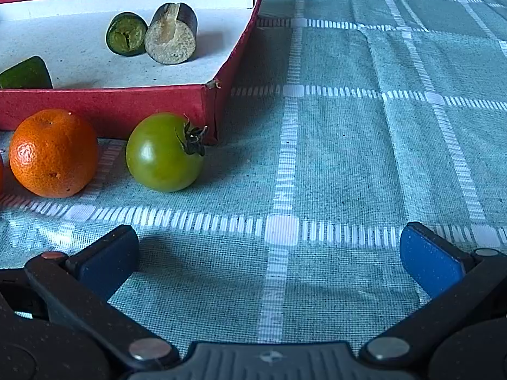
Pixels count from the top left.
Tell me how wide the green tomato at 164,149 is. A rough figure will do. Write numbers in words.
Three centimetres.
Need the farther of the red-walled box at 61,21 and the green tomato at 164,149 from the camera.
The red-walled box.
